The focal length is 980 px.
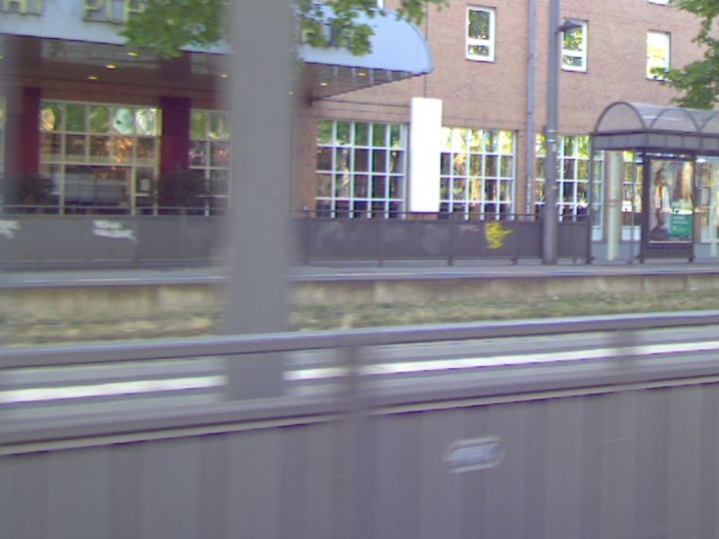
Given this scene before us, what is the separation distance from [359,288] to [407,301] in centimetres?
109

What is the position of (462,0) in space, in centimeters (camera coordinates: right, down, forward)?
(344, -859, 3210)

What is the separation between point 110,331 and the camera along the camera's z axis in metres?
10.9

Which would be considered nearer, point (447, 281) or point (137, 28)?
point (447, 281)

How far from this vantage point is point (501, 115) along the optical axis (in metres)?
32.9

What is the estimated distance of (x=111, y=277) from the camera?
43.2ft

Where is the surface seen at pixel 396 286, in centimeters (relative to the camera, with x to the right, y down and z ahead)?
(59, 24, 1474)

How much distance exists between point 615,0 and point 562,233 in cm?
1793

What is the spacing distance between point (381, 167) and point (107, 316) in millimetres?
20150

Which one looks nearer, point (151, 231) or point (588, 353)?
point (588, 353)

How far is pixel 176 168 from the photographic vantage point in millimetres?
27579

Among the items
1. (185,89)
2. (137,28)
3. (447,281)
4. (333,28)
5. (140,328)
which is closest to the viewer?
(140,328)

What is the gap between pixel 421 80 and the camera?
31.6m

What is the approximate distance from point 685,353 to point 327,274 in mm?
7618

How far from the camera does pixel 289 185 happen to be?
4380 mm

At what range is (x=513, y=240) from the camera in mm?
19227

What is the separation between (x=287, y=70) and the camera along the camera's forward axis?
438 centimetres

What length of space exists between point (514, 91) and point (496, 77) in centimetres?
84

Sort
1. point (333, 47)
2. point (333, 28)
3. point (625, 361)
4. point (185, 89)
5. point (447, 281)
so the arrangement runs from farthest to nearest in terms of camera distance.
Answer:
point (185, 89) → point (333, 47) → point (333, 28) → point (447, 281) → point (625, 361)

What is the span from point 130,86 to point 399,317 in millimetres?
18503

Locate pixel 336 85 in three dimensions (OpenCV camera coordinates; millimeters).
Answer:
(-669, -5430, 30323)

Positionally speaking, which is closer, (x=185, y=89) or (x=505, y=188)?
(x=185, y=89)

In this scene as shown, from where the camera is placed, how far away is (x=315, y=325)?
37.1 ft
